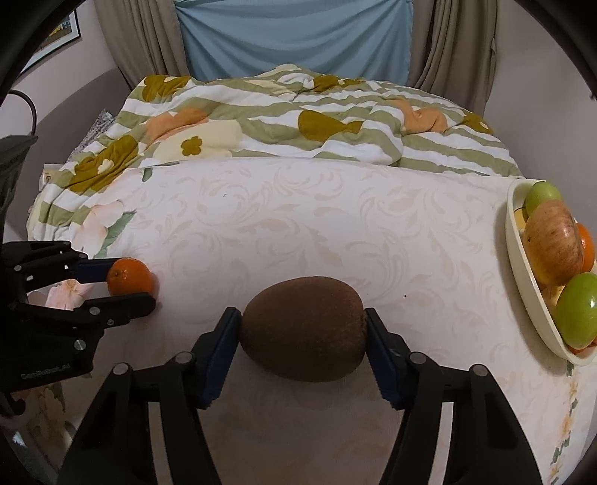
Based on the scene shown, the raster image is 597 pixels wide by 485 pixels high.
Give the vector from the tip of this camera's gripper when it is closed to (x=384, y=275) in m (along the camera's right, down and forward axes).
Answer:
(0.055, -0.023, 0.013)

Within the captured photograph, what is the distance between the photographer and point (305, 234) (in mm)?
162

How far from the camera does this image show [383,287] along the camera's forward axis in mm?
138

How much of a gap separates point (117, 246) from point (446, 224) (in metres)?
0.299

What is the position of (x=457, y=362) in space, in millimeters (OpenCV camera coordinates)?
(99, 67, 107)

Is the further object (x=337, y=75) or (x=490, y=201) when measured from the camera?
(x=337, y=75)

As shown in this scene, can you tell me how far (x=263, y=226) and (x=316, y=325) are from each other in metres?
0.096

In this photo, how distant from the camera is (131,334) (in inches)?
5.08

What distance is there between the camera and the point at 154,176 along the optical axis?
0.222 meters

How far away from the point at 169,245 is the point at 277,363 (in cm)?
13.2

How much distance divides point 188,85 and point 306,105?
0.467m

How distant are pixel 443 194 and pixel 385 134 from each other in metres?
0.364

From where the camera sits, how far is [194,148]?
530 millimetres

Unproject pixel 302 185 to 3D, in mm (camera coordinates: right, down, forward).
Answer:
(3, -58, 189)

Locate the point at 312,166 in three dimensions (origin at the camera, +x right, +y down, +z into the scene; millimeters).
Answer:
(12, -82, 202)

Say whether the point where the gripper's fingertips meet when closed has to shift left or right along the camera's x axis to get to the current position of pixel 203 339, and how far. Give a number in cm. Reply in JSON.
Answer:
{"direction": "left", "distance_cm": 4.2}

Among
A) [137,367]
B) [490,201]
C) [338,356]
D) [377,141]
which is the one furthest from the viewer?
[377,141]

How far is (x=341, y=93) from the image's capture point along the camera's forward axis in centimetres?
70.8

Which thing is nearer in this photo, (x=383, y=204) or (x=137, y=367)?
(x=137, y=367)

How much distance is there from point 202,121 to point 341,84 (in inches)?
23.27

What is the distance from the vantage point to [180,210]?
18.7 centimetres

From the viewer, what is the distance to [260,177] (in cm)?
19.9

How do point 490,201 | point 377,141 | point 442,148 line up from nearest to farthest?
point 490,201 → point 377,141 → point 442,148

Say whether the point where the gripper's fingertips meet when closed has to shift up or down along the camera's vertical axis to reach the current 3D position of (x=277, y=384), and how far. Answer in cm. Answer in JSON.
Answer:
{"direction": "down", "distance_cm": 3.5}

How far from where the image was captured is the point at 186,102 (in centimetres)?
59.0

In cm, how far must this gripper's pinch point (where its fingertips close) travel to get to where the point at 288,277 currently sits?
2.9

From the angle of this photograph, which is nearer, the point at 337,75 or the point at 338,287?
the point at 338,287
